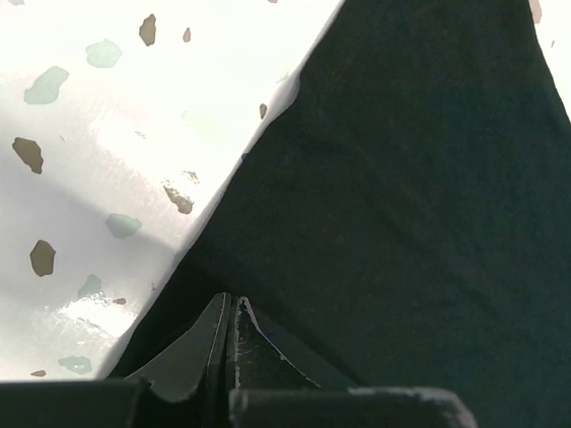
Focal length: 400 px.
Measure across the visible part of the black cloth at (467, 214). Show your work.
Actual size ~ 23.0 cm
Opposite edges: (360, 381), (552, 82)
Size in the image = sqrt((552 - 360)**2 + (381 - 82)**2) = 355 px
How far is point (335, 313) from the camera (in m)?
0.222
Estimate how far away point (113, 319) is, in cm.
16.5
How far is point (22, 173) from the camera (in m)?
0.135
